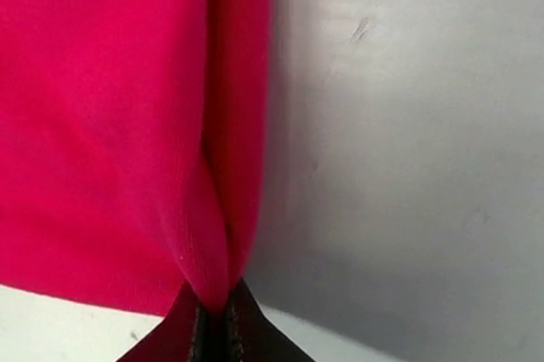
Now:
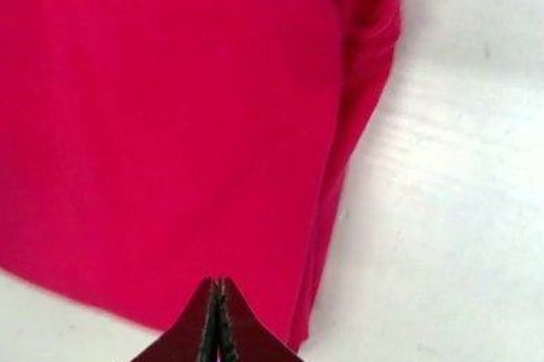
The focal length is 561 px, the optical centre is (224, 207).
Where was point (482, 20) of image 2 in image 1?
out of view
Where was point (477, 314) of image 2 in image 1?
out of view
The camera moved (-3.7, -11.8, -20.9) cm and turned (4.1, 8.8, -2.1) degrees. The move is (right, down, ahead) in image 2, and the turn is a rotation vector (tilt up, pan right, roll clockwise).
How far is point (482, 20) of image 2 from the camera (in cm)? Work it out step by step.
Match in image 1: out of view, so can't triangulate
Estimated depth ≈ 20.6 cm
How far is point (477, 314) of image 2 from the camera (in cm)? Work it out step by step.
Match in image 1: out of view, so can't triangulate
Estimated depth ≈ 25.8 cm
